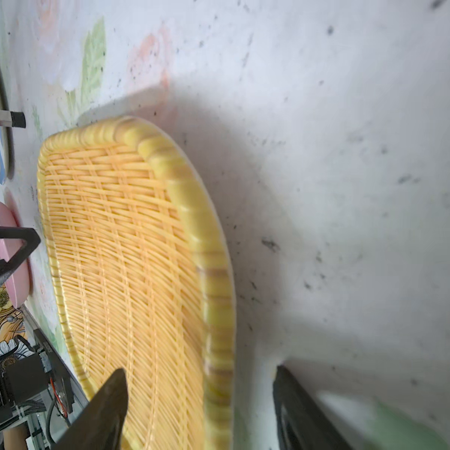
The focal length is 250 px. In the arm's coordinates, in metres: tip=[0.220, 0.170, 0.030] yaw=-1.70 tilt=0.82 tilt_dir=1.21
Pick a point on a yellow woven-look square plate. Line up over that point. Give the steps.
Yellow woven-look square plate: pixel (141, 267)
Going straight down, the gripper lands at: (239, 348)
Offset right in the image ≈ -0.056 m
Offset up in the image ≈ 0.022 m
Image right, in the arm's axes = (cos(yaw), sin(yaw)) = (cos(-1.70), sin(-1.70)) = (-0.129, -0.992)
Image up, in the arm's axes = (-sin(yaw), cos(yaw)) = (0.992, -0.129)
Move = offset right * image right + offset up * image up = -0.056 * (-0.129, -0.992) + 0.022 * (0.992, -0.129) = (0.029, 0.053) m
Goal = tip + move = (0.220, 0.170) + (0.029, 0.053) = (0.249, 0.223) m
Length of the move = sqrt(0.029^2 + 0.053^2) = 0.060 m
Lined up to begin with (within 0.02 m)? 0.060 >= 0.02, so no
